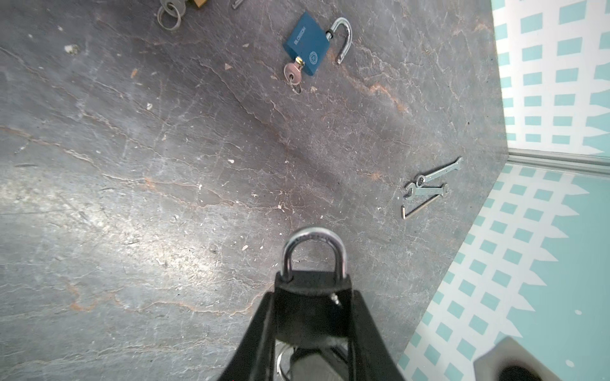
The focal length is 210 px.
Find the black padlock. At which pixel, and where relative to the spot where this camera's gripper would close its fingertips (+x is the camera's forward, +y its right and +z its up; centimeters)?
[311,311], offset (-1.4, 0.2, 0.6)

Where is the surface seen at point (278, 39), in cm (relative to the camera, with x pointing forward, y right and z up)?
(20.0, -2.9, 12.7)

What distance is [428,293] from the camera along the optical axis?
52.4cm

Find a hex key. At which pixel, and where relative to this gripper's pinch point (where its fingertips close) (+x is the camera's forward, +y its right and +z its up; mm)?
[418,208], offset (306, 208, 8)

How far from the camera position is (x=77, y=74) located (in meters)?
0.138

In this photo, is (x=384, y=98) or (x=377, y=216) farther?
(x=377, y=216)

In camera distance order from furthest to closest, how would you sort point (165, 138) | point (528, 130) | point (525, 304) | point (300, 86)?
point (528, 130) → point (525, 304) → point (300, 86) → point (165, 138)

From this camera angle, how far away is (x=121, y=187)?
162 mm

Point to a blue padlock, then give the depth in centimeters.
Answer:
(307, 44), 20.2 centimeters

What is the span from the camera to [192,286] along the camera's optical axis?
20.8cm

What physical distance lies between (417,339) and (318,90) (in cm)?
64.6

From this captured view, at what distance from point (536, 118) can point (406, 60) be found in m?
0.493

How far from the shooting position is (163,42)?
0.514 ft

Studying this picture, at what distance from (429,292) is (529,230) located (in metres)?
0.297

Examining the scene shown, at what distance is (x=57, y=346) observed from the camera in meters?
0.163

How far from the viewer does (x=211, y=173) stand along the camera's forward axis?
0.195 m

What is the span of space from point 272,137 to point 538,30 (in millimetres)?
559

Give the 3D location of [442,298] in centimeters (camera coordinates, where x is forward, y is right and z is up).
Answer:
(57.7, 36.1, -29.0)

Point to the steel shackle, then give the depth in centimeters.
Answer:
[314, 236], 8.6 centimeters

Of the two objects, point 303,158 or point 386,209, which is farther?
point 386,209

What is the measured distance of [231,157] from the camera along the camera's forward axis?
0.201m
